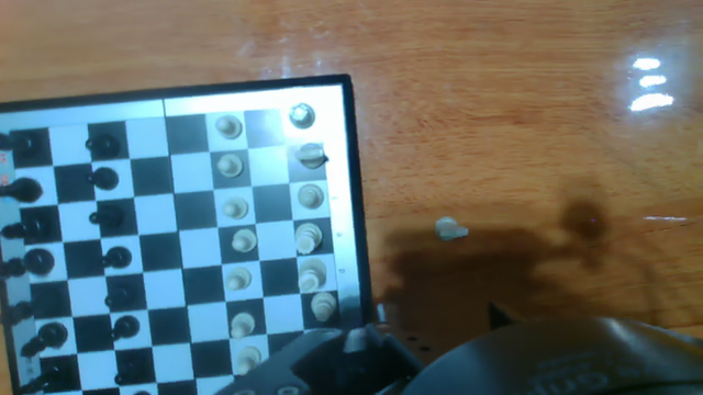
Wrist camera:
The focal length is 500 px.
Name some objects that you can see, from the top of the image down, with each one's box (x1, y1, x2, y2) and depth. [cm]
1. chessboard: [0, 76, 371, 395], 29.8 cm
2. white chess piece: [215, 115, 243, 139], 28.9 cm
3. black chess piece: [86, 134, 121, 159], 29.0 cm
4. white chess piece: [295, 143, 326, 169], 27.8 cm
5. white chess piece: [216, 154, 244, 178], 29.0 cm
6. black chess piece: [87, 167, 119, 191], 29.0 cm
7. black chess piece: [0, 178, 43, 203], 28.5 cm
8. white chess piece: [298, 184, 324, 210], 29.5 cm
9. white chess piece: [223, 198, 248, 219], 29.6 cm
10. black chess piece: [89, 205, 124, 227], 29.2 cm
11. white chess piece: [295, 223, 323, 255], 29.5 cm
12. white chess piece: [232, 229, 257, 252], 29.5 cm
13. black chess piece: [102, 247, 132, 269], 29.3 cm
14. white chess piece: [299, 258, 326, 293], 30.0 cm
15. white chess piece: [225, 268, 252, 291], 29.6 cm
16. white chess piece: [311, 293, 337, 323], 29.8 cm
17. white chess piece: [231, 313, 255, 339], 29.8 cm
18. black chess piece: [111, 315, 140, 340], 29.5 cm
19. black chess piece: [21, 323, 68, 358], 29.4 cm
20. white chess piece: [237, 346, 261, 375], 30.3 cm

